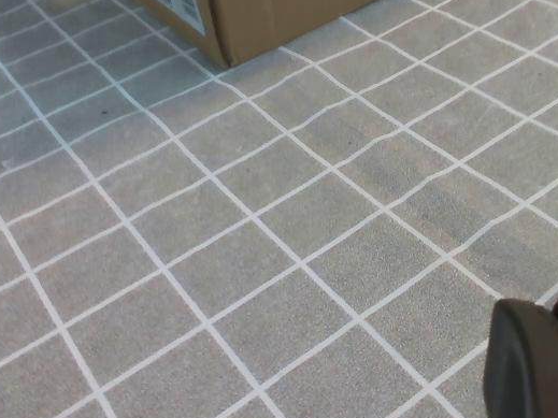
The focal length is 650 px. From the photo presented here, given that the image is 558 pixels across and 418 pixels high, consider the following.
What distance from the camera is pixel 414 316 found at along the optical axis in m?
0.26

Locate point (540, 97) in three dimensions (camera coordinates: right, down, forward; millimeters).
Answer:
(138, -59, 345)

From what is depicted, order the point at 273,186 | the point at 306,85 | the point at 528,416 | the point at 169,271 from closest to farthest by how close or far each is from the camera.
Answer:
1. the point at 528,416
2. the point at 169,271
3. the point at 273,186
4. the point at 306,85

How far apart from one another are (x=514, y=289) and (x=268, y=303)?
0.328ft

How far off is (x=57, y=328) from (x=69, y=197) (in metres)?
0.08

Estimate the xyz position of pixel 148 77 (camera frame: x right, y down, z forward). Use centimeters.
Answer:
(-8.1, -8.2, 41.2)

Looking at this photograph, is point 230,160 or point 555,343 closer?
point 555,343

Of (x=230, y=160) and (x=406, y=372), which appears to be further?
(x=230, y=160)

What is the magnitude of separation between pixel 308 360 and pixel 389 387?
33 mm

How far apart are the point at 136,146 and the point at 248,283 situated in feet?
0.40

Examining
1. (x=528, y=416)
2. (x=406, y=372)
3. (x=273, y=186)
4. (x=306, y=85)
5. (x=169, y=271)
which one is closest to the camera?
(x=528, y=416)

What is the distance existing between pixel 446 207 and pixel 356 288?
0.06 meters

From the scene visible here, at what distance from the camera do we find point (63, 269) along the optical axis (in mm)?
304

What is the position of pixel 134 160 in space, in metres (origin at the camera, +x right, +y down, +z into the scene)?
(-0.078, -0.026, 0.355)

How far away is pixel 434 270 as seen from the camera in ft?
0.90

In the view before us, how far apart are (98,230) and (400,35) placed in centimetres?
21.9

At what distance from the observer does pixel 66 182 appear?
34.9cm

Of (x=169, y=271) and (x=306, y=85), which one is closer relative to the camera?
(x=169, y=271)

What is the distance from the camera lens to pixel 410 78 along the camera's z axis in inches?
14.71

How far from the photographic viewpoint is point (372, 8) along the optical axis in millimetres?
436

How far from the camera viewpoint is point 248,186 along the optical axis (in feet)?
1.07

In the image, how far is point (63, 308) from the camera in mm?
288

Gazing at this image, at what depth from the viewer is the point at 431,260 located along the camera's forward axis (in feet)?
0.91
